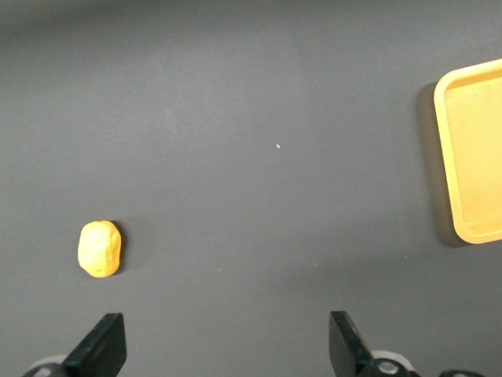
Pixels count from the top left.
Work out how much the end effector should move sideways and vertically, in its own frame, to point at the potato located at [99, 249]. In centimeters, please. You'd move 22.4 cm to the left and 4.4 cm down.
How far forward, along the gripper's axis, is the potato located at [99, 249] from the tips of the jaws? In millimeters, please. Estimated 374 mm.
